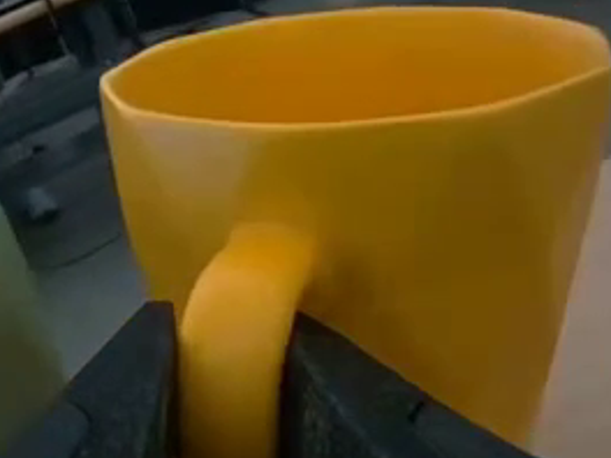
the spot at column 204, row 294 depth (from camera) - 94 mm.
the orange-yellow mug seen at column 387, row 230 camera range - 106 mm.
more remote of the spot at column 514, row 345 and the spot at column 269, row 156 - The spot at column 514, row 345.
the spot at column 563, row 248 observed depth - 126 mm.
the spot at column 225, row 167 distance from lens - 104 mm.
